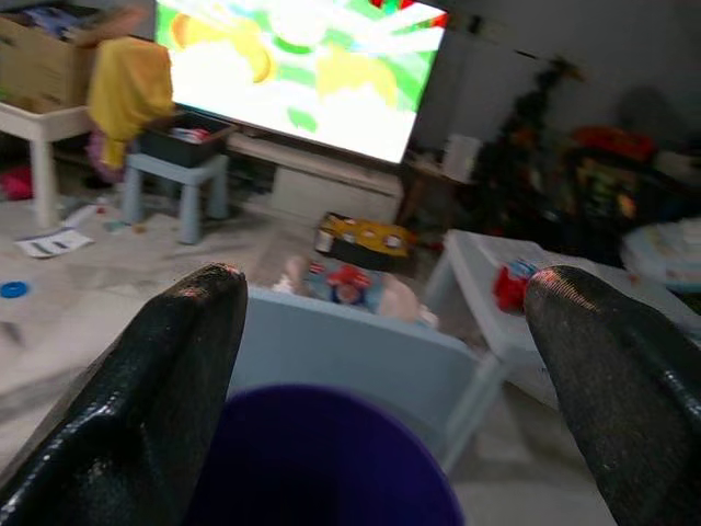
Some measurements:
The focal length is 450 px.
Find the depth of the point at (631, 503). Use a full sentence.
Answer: The z-distance from the camera to the point at (631, 503) is 7.1 cm.
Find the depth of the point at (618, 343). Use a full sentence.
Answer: The z-distance from the camera to the point at (618, 343) is 7.1 cm.
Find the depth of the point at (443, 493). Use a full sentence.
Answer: The z-distance from the camera to the point at (443, 493) is 43.1 cm.
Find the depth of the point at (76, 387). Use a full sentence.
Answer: The z-distance from the camera to the point at (76, 387) is 6.3 cm.
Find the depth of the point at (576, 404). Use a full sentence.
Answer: The z-distance from the camera to the point at (576, 404) is 8.4 cm.
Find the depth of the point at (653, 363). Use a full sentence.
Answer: The z-distance from the camera to the point at (653, 363) is 6.5 cm.
